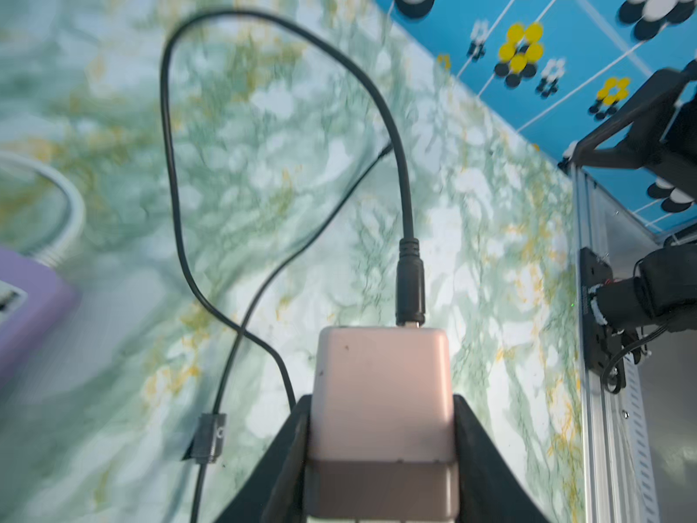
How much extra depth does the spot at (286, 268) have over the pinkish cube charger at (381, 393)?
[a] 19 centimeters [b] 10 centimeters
a
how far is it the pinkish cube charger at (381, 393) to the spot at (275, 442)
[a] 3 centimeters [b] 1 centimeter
a
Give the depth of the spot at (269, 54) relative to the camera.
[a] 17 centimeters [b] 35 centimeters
b
